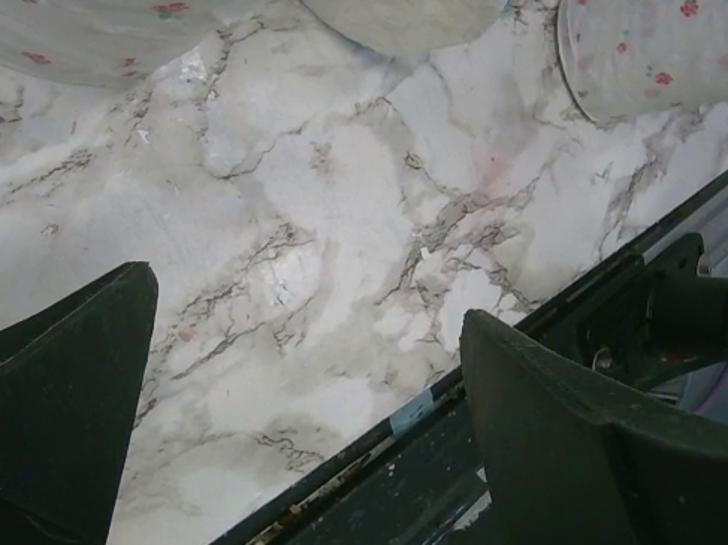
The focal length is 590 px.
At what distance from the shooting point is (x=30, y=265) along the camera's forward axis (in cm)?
20.2

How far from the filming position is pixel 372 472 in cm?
31.6

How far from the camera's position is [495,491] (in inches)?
4.88

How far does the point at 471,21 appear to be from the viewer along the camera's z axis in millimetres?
239

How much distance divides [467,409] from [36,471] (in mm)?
300

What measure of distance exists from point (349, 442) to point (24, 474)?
0.753 ft

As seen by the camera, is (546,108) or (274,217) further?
(546,108)

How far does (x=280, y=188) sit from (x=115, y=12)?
5.28 inches

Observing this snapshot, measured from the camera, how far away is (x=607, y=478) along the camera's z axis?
78mm

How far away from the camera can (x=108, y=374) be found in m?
0.117

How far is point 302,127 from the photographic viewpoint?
27.4 cm

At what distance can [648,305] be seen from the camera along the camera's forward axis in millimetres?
470

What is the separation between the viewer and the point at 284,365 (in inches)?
10.80

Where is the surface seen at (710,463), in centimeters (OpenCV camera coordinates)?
(3.3, 1.8, 5.9)

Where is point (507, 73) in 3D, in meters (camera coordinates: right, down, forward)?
(0.090, -0.125, 0.370)

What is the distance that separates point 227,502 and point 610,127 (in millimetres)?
377

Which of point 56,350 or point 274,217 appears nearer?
point 56,350

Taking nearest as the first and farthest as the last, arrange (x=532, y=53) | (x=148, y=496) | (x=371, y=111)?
(x=148, y=496) < (x=371, y=111) < (x=532, y=53)

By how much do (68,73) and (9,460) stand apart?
159mm

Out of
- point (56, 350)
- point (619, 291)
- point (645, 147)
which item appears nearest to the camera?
point (56, 350)

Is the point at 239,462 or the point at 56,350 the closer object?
the point at 56,350

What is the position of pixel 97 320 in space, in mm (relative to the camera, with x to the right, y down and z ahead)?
(-55, 10, 117)

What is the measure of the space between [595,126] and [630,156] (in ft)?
0.177
